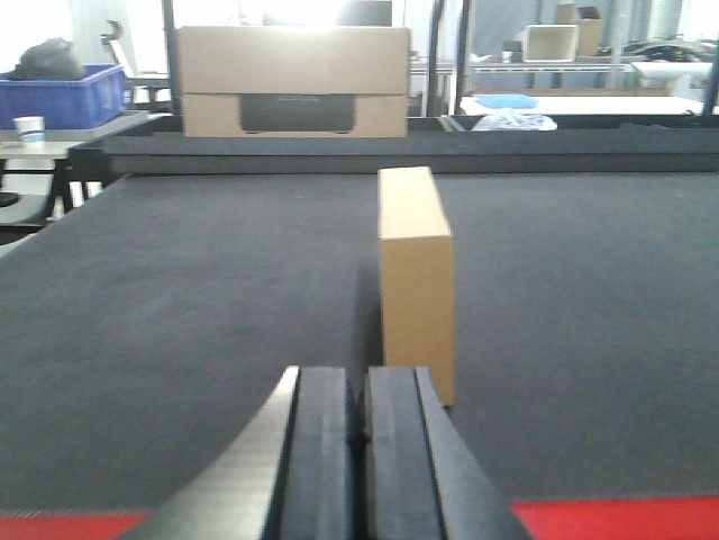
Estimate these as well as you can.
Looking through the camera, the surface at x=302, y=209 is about 37.5 inches away.
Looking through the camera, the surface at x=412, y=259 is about 15.4 inches away.
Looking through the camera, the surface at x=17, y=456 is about 15.9 inches away.
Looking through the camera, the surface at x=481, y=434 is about 16.5 inches away.
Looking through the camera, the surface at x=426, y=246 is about 15.2 inches away.
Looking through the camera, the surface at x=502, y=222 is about 34.7 inches away.
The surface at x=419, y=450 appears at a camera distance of 3.7 inches.
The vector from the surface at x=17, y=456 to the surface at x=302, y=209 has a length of 24.0 inches.
